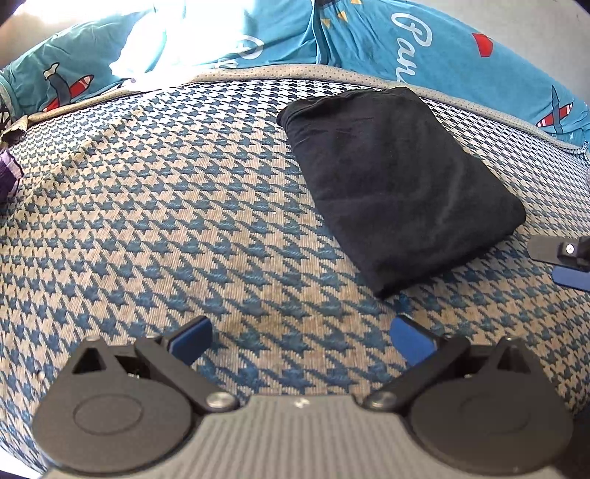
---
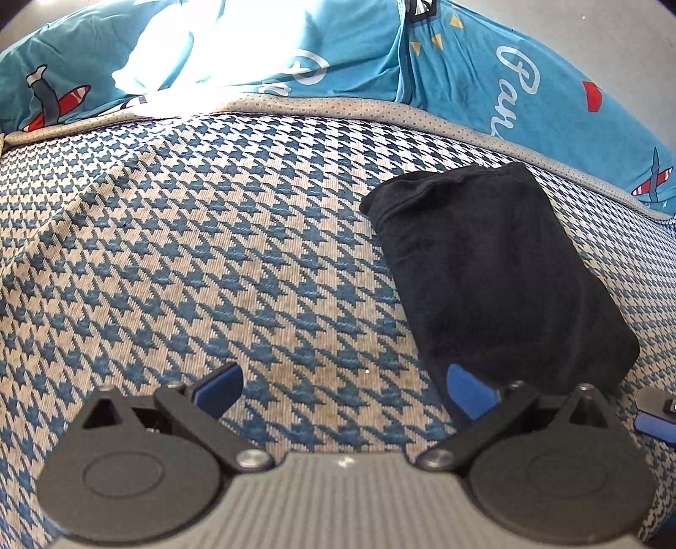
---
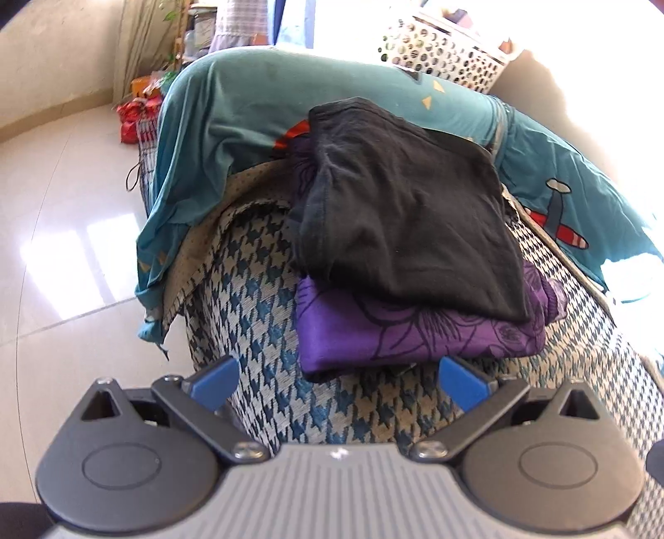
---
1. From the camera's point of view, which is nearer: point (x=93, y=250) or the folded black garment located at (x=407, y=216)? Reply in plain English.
Looking at point (x=93, y=250) and the folded black garment located at (x=407, y=216), the camera sits closer to the folded black garment located at (x=407, y=216).
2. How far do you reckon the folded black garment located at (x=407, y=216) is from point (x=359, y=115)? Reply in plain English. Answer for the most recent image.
Measured in 3D, the distance from the folded black garment located at (x=407, y=216) to point (x=359, y=115) is 10.2 centimetres.
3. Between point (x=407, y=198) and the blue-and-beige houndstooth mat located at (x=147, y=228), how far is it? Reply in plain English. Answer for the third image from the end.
A straight line from the blue-and-beige houndstooth mat located at (x=147, y=228) to point (x=407, y=198) would be 20.9 centimetres long.
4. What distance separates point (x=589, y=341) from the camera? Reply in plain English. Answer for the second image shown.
The scene depth at point (x=589, y=341) is 17.6 centimetres.
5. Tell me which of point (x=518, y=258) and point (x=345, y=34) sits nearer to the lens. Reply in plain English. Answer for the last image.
Of point (x=518, y=258) and point (x=345, y=34), the lower depth value goes to point (x=518, y=258).
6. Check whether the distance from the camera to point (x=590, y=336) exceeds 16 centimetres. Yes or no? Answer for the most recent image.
yes
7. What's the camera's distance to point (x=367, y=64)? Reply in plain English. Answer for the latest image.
The camera sees point (x=367, y=64) at a depth of 29.9 centimetres.
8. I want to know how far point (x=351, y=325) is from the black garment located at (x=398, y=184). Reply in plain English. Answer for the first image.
Point (x=351, y=325) and the black garment located at (x=398, y=184) sit about 12.3 centimetres from each other.
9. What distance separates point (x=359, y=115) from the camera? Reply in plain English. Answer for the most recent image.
Seen from the camera, point (x=359, y=115) lies at a depth of 23.6 centimetres.
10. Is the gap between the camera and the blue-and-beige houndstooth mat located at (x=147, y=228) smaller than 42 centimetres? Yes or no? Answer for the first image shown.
yes
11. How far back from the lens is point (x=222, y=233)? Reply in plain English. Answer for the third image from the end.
The camera sees point (x=222, y=233) at a depth of 19.7 centimetres.
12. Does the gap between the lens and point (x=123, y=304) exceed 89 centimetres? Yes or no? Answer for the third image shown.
no
